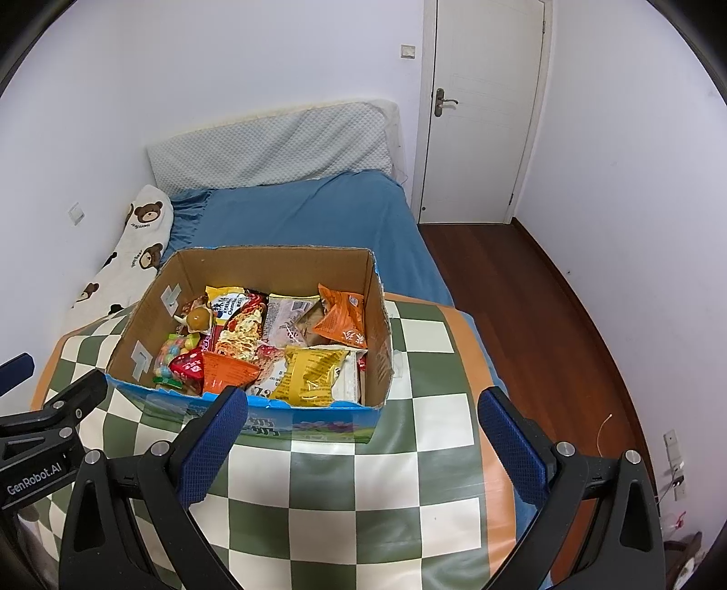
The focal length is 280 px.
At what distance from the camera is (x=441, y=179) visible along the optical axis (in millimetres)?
1743

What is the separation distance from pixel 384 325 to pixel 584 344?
1.684m

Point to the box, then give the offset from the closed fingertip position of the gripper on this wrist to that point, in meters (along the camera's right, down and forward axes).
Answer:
(136, 327), offset (-0.313, -0.009, 0.168)

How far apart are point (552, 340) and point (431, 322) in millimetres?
1321

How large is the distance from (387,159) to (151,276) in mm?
1418

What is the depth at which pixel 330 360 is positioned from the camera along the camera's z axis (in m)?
0.322

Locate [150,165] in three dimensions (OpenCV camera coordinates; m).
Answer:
(-1.345, -0.907, 1.230)

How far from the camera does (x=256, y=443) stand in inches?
11.97

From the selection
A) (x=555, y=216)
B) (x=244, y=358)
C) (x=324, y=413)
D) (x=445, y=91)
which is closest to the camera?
(x=324, y=413)

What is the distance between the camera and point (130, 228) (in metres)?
1.022

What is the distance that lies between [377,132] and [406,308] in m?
1.316

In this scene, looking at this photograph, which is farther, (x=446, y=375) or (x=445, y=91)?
(x=445, y=91)

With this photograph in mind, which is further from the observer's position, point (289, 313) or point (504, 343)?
point (504, 343)

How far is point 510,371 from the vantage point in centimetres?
122.3

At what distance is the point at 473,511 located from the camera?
0.264 meters

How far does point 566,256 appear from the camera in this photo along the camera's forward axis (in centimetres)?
153.3

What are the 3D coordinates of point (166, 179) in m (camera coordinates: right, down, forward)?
(-1.230, -0.809, 1.321)

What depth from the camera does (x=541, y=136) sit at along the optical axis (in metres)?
1.418
